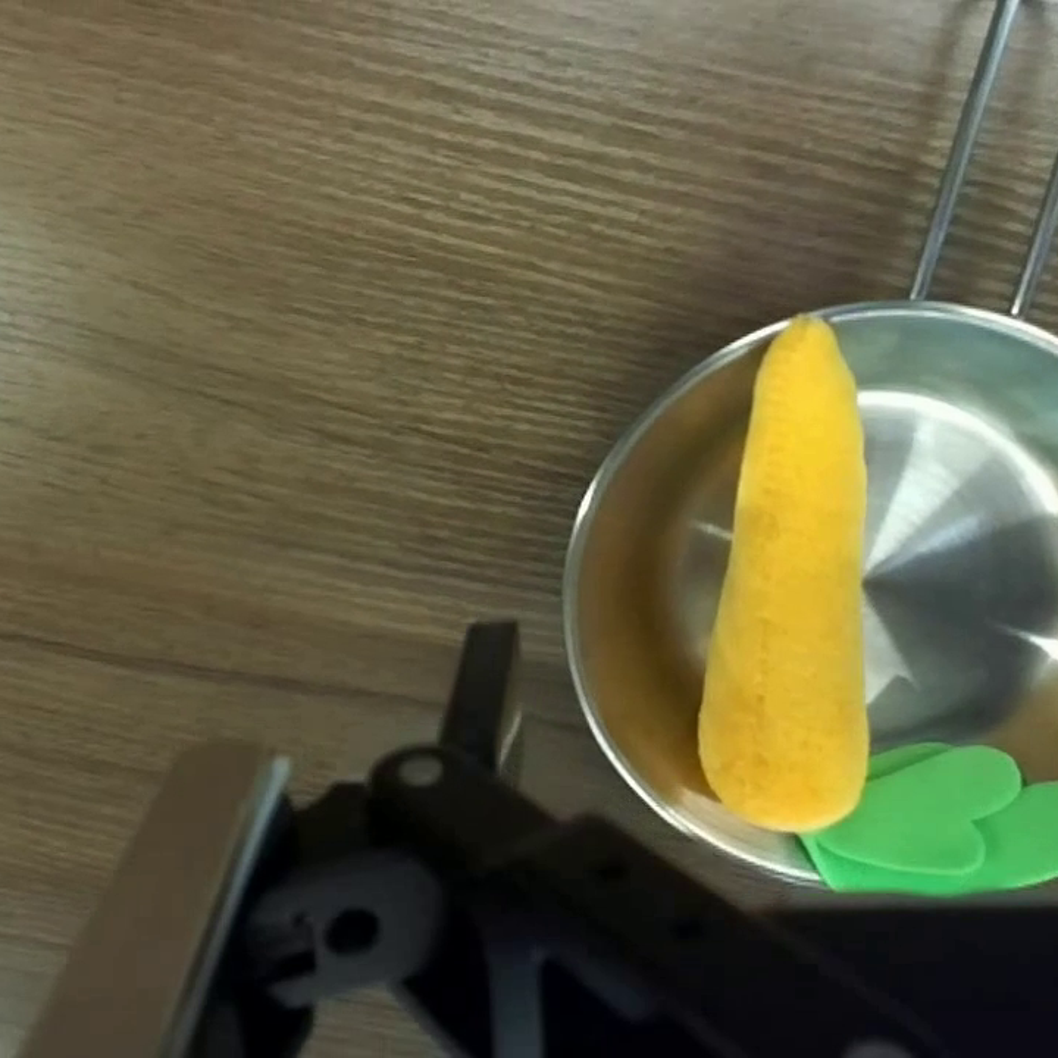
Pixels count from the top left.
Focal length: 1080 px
the orange-yellow carrot plushie seen at [786, 619] est. width	25 mm
the orange-yellow carrot plushie seen at [786, 619] end-to-end length	95 mm
the orange-yellow carrot plushie seen at [786, 619]/the shiny metal pan seen at [1014, 412] closer to camera	the orange-yellow carrot plushie
